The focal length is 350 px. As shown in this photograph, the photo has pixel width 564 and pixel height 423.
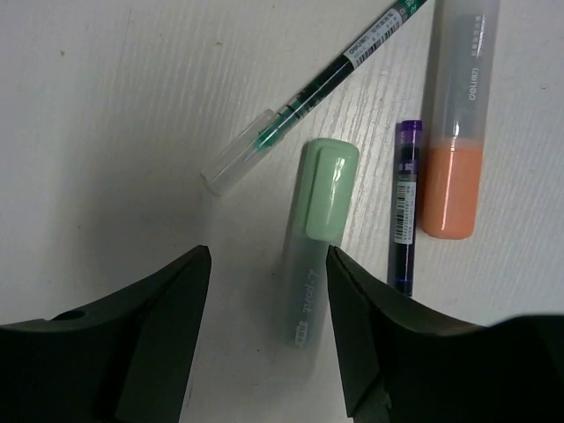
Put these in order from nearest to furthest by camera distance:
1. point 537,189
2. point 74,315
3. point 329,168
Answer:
point 74,315
point 329,168
point 537,189

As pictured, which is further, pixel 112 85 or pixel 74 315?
pixel 112 85

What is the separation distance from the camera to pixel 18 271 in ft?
0.54

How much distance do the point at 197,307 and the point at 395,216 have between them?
10.2 centimetres

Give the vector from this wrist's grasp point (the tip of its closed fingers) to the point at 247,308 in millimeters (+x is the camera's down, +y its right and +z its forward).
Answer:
(29, -11, 23)

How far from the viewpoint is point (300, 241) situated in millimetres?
163

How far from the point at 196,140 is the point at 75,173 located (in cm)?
5.9

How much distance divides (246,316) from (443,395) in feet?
0.43

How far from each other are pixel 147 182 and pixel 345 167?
0.300 feet

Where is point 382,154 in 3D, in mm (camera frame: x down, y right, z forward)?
(-30, 48, 166)

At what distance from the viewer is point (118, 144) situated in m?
0.16

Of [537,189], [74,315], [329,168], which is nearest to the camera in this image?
[74,315]

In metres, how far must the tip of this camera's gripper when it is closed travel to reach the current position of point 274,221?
0.02

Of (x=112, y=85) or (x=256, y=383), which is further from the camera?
(x=256, y=383)

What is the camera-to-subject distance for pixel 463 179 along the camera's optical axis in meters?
0.15

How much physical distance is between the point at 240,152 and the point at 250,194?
2.0cm

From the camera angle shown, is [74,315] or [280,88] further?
[280,88]

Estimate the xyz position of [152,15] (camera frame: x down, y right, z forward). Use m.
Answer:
(-0.090, -0.058, 0.152)

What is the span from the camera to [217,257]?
0.17 meters

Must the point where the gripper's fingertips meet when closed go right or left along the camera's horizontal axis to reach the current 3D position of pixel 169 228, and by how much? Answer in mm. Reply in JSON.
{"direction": "left", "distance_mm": 48}

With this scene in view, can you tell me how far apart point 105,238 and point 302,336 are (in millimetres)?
105

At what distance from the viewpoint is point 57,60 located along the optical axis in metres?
0.15

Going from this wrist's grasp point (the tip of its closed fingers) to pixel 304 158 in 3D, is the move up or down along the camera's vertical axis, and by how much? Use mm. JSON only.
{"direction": "up", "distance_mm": 44}

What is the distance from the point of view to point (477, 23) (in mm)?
149

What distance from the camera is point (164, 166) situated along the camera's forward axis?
6.34 inches

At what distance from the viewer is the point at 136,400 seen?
77mm

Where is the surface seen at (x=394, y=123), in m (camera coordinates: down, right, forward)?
(-0.044, 0.054, 0.164)
